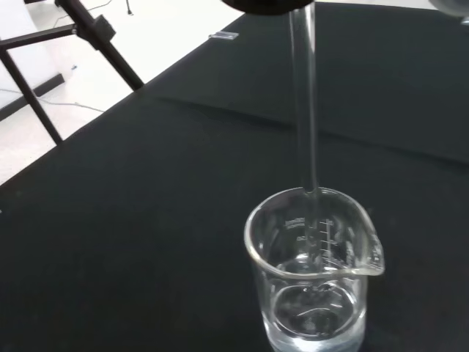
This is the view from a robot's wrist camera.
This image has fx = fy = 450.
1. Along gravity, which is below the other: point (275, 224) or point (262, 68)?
point (262, 68)
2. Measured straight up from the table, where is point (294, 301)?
~4.7 cm
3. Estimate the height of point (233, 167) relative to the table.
~0.0 cm
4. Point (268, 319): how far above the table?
~3.4 cm
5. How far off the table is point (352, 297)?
~3.5 cm
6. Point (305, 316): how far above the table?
~3.6 cm
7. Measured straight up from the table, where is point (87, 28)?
~8.0 cm
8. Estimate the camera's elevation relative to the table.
~27.8 cm
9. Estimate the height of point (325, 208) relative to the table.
~8.4 cm
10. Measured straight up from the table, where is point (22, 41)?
~7.3 cm
